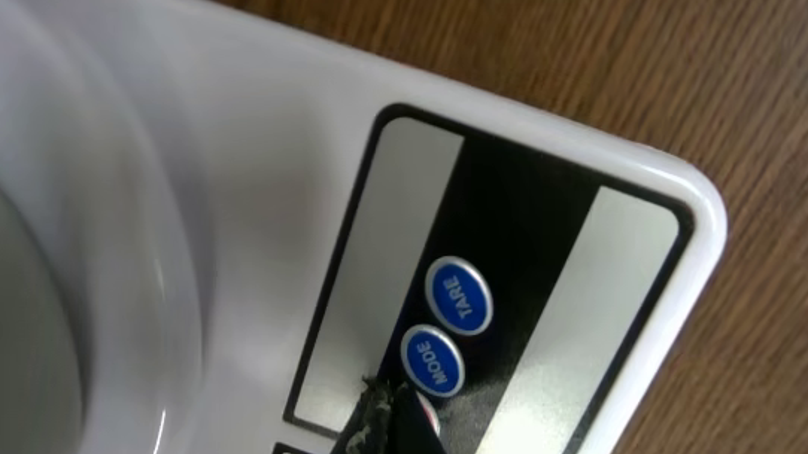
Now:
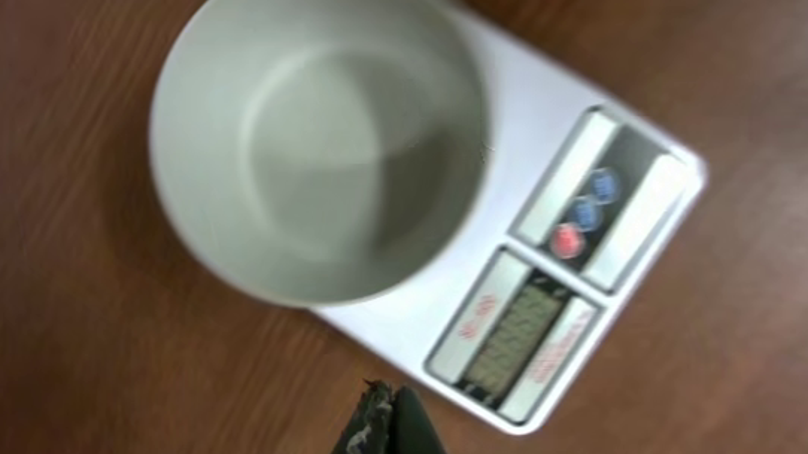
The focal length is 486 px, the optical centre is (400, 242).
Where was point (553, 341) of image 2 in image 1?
out of view
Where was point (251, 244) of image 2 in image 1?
out of view
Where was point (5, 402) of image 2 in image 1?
out of view
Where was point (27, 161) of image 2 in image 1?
out of view
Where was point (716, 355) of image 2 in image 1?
out of view
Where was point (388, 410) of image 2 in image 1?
on the gripper
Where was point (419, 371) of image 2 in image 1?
out of view
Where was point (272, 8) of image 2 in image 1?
out of view
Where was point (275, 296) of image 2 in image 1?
out of view
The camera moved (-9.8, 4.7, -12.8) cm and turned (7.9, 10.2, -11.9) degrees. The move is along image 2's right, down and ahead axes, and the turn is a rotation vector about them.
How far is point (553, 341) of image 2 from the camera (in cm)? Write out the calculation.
Same point in image 1: out of view, so can't triangulate
Depth by eye ≈ 22.1 cm
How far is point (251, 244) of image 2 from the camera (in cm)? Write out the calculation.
Same point in image 1: out of view, so can't triangulate
Depth by eye ≈ 19.2 cm
